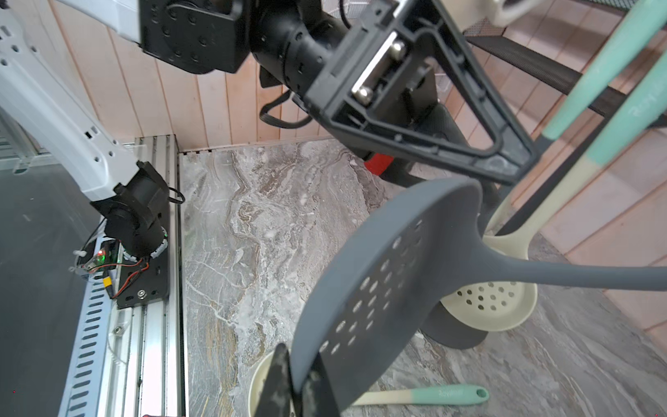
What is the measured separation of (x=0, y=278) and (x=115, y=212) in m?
0.245

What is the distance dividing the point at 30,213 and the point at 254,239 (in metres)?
0.414

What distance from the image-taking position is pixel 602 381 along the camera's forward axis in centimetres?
45.6

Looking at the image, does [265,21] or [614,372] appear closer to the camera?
[265,21]

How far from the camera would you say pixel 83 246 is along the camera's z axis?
418 millimetres

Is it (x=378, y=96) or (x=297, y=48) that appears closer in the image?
(x=378, y=96)

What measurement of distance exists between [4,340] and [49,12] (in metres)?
0.485

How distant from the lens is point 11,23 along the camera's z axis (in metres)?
0.212

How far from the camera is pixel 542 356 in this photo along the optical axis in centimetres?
46.2

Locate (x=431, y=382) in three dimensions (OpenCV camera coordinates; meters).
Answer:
(0.131, 0.223, 0.404)

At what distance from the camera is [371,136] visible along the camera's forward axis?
0.137 meters

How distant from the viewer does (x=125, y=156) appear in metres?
0.317

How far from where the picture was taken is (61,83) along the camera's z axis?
0.250 m

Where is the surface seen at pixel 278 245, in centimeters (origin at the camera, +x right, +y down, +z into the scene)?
(-10.4, 6.3, 49.7)

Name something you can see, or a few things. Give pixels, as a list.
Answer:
- dark grey skimmer (389, 277)

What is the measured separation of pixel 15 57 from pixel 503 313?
0.569m

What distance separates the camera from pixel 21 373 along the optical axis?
302mm

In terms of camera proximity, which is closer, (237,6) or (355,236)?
(355,236)
